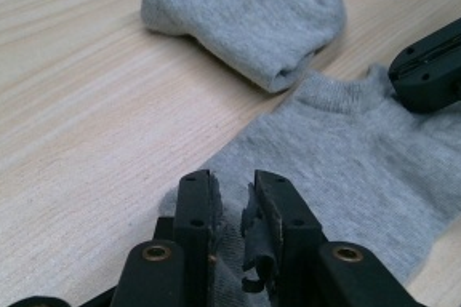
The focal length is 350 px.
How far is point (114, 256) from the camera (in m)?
0.116
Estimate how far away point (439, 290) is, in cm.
12.0
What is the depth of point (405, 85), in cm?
14.4
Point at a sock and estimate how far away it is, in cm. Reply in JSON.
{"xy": [388, 168], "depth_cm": 13.9}
